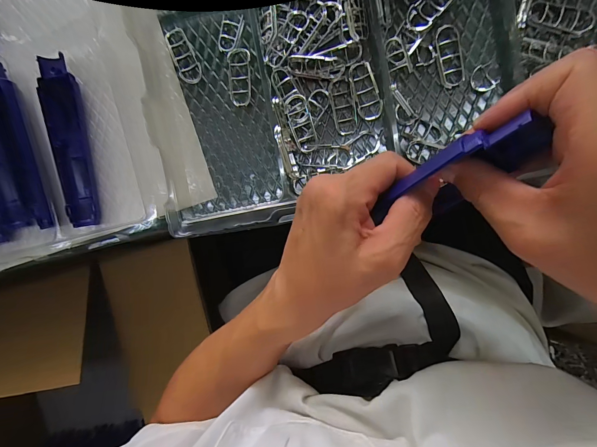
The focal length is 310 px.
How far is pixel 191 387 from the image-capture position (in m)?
0.29

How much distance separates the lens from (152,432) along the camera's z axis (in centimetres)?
27.8

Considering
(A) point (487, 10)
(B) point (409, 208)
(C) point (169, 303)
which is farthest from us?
(C) point (169, 303)

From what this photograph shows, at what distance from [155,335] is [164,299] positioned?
2.63 inches

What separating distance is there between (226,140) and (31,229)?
9.56 inches

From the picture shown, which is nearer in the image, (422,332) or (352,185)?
(352,185)

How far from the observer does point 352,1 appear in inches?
10.99

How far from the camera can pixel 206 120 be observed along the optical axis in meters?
0.31

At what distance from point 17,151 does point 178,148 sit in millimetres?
173

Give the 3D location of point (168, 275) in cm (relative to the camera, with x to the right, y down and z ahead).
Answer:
(-26.0, 10.5, 62.2)

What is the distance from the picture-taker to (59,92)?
31.6 centimetres

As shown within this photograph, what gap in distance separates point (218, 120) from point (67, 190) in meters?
0.17

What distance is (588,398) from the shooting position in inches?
8.40

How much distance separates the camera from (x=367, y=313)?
0.30 meters

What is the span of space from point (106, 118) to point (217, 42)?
14.1 cm

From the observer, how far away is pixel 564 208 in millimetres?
142

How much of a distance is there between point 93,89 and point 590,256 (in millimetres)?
421

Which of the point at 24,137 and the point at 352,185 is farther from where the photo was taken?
the point at 24,137

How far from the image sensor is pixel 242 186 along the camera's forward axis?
31.0 centimetres

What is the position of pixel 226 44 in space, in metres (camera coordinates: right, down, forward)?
(-0.070, -0.172, 0.300)

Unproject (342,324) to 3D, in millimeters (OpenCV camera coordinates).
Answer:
(43, 98, 303)

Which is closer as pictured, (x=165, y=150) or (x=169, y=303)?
(x=165, y=150)

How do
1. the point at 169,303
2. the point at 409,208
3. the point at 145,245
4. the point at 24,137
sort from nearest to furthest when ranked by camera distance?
1. the point at 409,208
2. the point at 24,137
3. the point at 145,245
4. the point at 169,303
